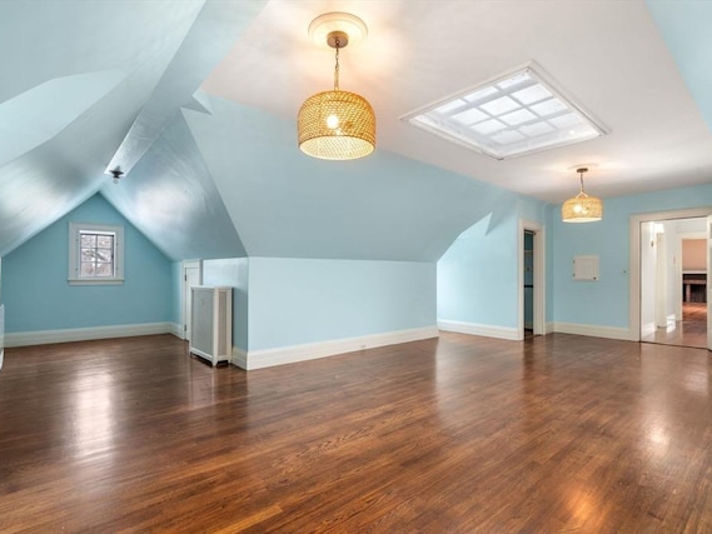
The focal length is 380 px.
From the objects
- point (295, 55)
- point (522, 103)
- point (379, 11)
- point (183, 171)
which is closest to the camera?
point (379, 11)

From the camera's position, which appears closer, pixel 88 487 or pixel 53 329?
pixel 88 487

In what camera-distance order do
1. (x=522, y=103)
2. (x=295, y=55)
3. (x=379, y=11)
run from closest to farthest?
(x=379, y=11) < (x=295, y=55) < (x=522, y=103)

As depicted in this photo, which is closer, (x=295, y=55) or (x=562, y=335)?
(x=295, y=55)

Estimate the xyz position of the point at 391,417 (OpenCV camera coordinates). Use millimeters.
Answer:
(279, 1208, 3032)

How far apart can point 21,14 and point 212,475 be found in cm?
219

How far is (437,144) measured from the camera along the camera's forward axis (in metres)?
3.87

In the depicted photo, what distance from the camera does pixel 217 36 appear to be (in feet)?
6.51

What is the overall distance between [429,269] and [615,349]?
3011 millimetres

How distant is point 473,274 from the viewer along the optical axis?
23.4ft

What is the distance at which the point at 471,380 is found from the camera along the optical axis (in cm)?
409

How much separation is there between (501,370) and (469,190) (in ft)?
8.19

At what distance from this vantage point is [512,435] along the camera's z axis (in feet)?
8.88

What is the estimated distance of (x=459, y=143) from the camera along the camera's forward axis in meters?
3.82

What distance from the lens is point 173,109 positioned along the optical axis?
284 centimetres

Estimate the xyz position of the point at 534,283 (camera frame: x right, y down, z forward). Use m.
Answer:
(3.38, 0.31, 7.23)

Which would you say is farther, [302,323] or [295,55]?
[302,323]

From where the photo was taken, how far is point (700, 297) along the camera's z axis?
1277 cm

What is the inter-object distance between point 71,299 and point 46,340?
751 mm

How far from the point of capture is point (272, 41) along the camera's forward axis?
2.18 metres

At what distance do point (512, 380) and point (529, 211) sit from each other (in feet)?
12.4

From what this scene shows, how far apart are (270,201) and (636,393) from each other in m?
4.09

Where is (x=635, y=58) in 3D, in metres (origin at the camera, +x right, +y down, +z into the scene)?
(1.74, -1.31, 2.41)
